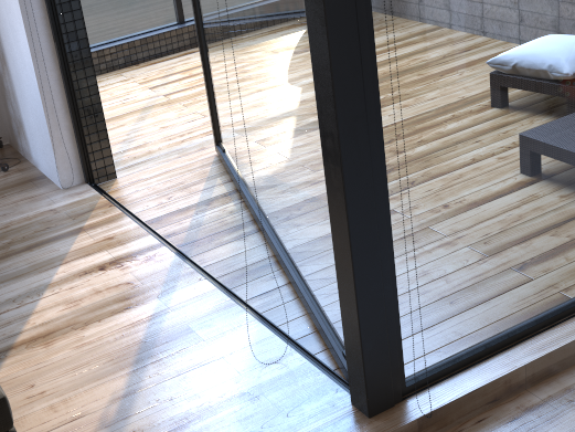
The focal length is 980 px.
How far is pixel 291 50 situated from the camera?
10.2 feet

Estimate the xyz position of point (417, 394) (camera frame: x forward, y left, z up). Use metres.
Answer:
(3.16, -0.41, -0.57)

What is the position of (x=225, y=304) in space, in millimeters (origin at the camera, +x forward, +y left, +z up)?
(3815, 242, -343)

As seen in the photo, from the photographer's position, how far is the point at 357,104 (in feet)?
8.78

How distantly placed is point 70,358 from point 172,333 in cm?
39

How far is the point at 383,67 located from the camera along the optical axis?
108 inches

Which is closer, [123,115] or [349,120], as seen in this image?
[349,120]

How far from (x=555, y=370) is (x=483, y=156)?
2.65 feet

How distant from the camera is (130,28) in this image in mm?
7248

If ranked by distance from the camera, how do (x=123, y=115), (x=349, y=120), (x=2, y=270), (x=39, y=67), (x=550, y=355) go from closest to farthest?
(x=349, y=120) → (x=550, y=355) → (x=2, y=270) → (x=39, y=67) → (x=123, y=115)

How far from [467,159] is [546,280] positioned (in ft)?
2.05

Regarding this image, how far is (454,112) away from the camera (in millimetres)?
2923

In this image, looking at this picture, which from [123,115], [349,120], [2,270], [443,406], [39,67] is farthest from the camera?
[123,115]

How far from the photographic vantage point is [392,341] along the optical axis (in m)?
3.04

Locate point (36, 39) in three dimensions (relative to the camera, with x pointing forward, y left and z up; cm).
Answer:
(477, 124, 88)

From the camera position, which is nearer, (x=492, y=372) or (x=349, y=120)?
(x=349, y=120)

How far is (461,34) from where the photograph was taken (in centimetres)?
285

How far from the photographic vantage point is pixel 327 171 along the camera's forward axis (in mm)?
2798

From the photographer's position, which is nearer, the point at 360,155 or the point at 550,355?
the point at 360,155

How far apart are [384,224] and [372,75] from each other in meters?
0.45

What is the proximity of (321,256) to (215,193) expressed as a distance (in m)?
1.63

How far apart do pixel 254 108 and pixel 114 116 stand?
2.42m

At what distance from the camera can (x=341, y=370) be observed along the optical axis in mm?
3351
